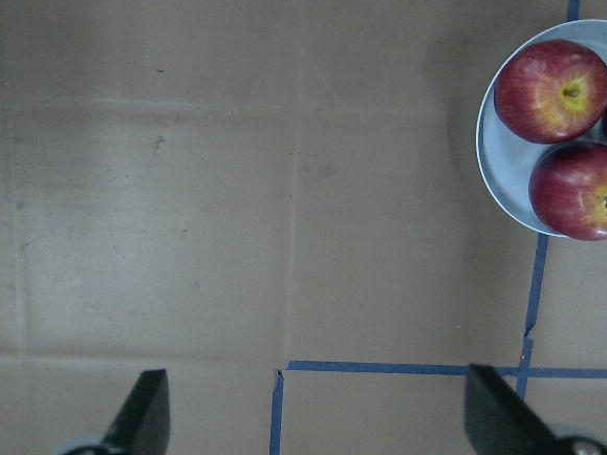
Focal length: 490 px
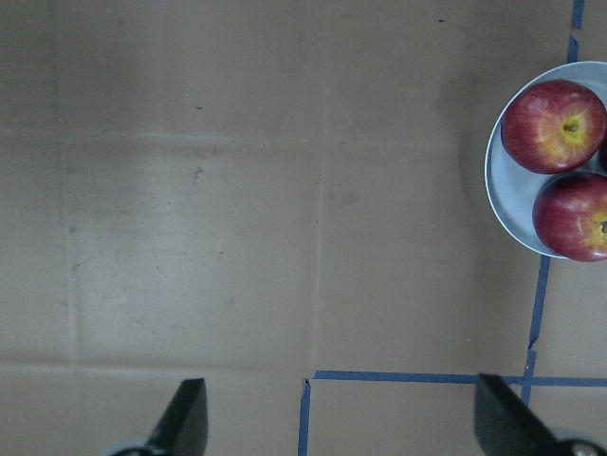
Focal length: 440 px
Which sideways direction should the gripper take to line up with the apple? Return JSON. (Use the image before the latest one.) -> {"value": "right"}
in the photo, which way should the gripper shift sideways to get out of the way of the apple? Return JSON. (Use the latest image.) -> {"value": "left"}
